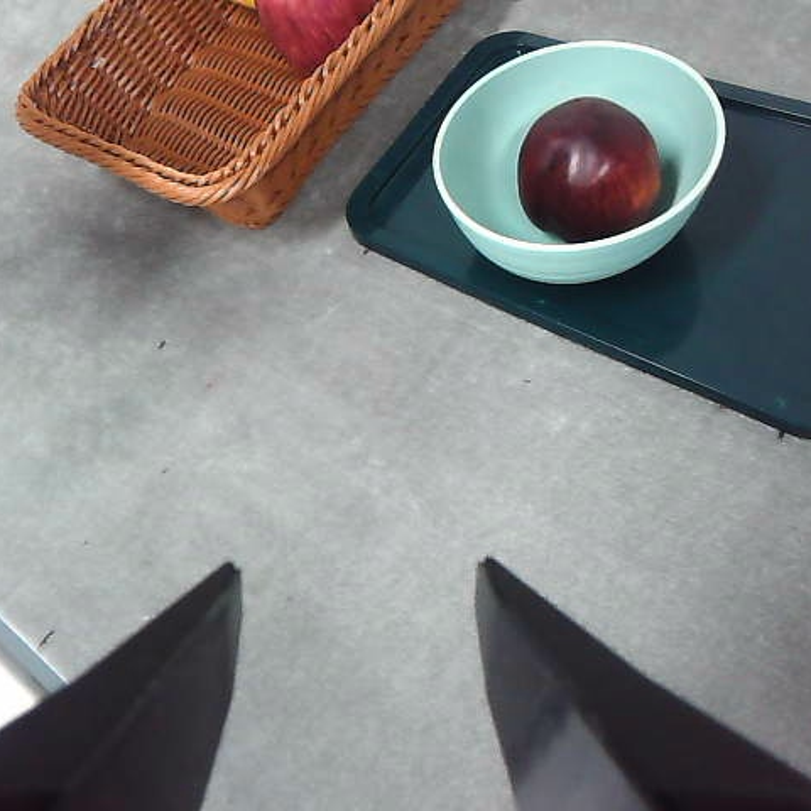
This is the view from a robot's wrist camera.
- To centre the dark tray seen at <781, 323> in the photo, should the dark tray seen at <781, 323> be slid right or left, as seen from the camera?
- Left.
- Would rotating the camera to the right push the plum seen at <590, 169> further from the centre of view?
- No.
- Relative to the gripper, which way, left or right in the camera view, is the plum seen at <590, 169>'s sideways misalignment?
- Right.
